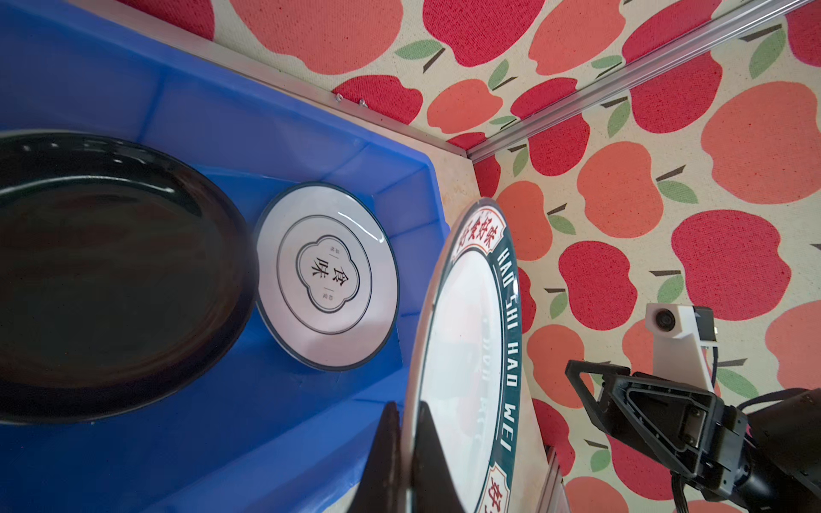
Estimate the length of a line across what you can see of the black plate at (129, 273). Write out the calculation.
Actual size ~ 14.7 cm
Edges: (129, 142), (129, 410)
Size in the image = 410 - 142 = 268 px
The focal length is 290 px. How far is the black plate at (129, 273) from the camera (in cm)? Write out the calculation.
Depth = focal length * actual size / size in the image = 290 * 14.7 / 268 = 15.9 cm
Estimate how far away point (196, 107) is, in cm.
17.6
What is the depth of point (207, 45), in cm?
28.5
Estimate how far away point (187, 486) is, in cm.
18.5
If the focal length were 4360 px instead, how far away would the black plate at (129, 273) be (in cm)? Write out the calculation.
Depth = focal length * actual size / size in the image = 4360 * 14.7 / 268 = 239.1 cm
